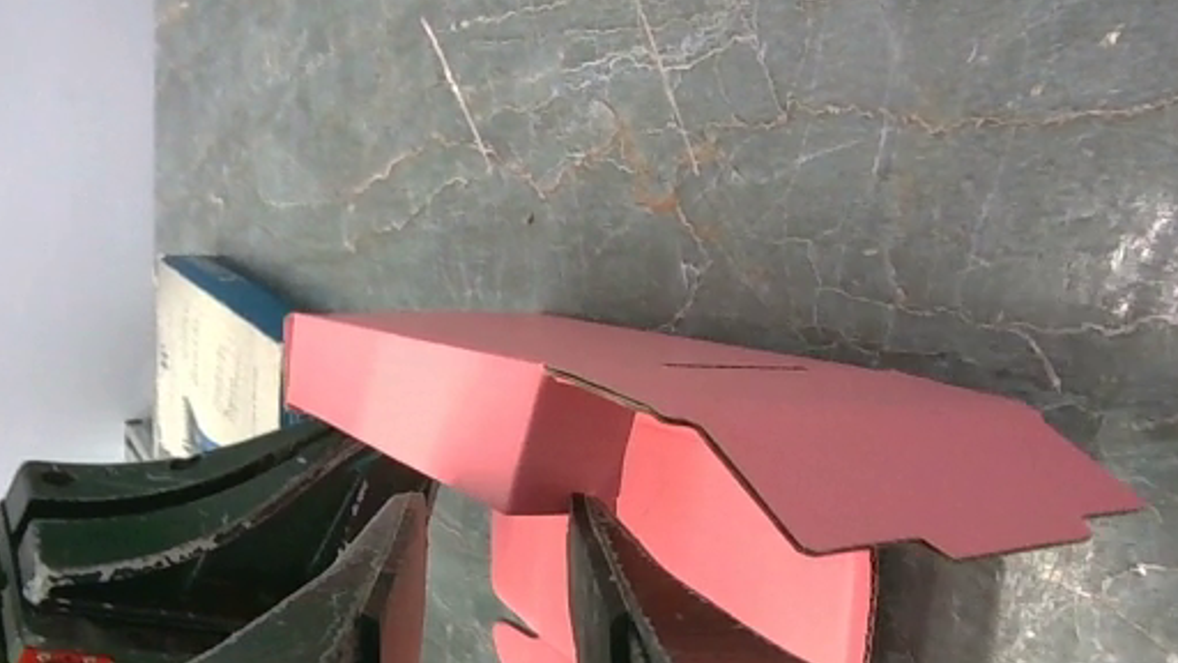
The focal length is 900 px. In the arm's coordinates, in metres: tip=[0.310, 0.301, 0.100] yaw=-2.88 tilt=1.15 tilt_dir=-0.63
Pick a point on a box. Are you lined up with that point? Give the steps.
Box: at (222, 323)
Spot straight below the gripper: (496, 516)
Offset right in the image: about -0.297 m
Offset up in the image: about 0.033 m
Image right, in the arm's axes = (cos(yaw), sin(yaw)) = (cos(-2.88), sin(-2.88)) = (-0.966, -0.259)
Image up, in the arm's axes = (-sin(yaw), cos(yaw)) = (0.259, -0.966)
Move = offset right * image right + offset up * image up = -0.297 * (-0.966, -0.259) + 0.033 * (0.259, -0.966) = (0.295, 0.045) m
Target = tip + move = (0.310, 0.301) + (0.295, 0.045) = (0.605, 0.346) m
Length of the move = sqrt(0.295^2 + 0.045^2) = 0.298 m
Lined up (within 0.02 m)? 0.298 >= 0.02, so no
